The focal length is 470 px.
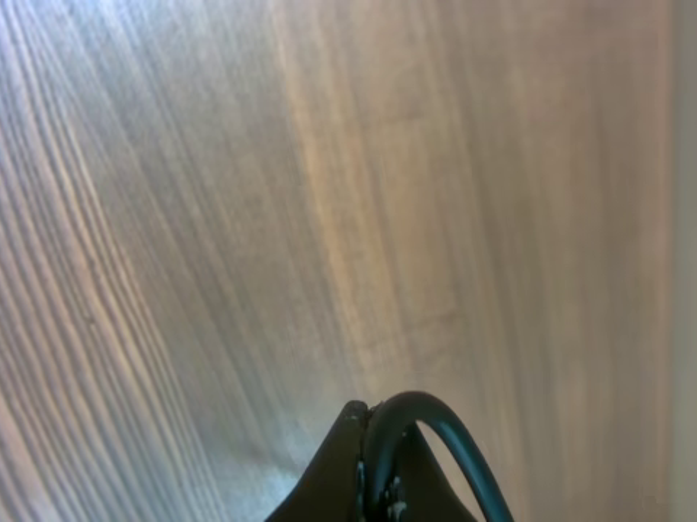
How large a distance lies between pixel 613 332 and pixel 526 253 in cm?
16.8

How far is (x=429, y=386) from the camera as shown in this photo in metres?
0.41

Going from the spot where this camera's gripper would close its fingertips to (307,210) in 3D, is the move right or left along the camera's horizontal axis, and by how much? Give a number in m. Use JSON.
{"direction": "left", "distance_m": 0.034}

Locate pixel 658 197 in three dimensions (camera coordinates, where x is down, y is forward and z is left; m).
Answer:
(-0.066, 0.468, -0.324)

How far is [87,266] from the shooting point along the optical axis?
289 mm

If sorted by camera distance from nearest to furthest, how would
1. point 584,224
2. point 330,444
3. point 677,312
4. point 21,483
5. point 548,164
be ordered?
point 330,444 < point 21,483 < point 548,164 < point 584,224 < point 677,312

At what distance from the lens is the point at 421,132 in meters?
0.35

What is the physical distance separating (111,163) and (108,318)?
95mm

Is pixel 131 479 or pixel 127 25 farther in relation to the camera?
pixel 131 479

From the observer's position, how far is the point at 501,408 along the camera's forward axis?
44.8 cm

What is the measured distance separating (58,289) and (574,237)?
0.41m

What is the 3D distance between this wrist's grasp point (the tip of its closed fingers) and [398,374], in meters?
0.31

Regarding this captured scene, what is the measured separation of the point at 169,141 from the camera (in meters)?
0.29

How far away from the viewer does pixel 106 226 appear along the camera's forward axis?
0.29m

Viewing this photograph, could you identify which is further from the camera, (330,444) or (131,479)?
(131,479)

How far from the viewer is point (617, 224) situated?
45.4cm

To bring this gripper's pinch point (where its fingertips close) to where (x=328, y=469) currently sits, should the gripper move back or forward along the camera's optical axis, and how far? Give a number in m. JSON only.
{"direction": "back", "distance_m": 0.029}

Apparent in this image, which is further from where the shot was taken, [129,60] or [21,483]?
[21,483]

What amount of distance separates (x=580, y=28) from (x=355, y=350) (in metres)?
0.33

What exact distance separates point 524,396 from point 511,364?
45mm

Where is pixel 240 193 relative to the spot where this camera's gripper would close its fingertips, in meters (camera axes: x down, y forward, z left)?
(-0.078, 0.217, 0.075)

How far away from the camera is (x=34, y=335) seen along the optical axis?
0.941 feet

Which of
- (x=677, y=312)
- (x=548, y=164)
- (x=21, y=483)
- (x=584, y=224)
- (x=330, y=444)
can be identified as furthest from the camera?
(x=677, y=312)

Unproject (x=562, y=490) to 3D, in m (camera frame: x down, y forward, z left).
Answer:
(0.262, 0.516, -0.244)

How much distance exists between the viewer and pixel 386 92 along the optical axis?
0.33 meters

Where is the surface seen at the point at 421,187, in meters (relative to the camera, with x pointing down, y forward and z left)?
(-0.056, 0.361, -0.057)

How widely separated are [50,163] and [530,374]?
0.42m
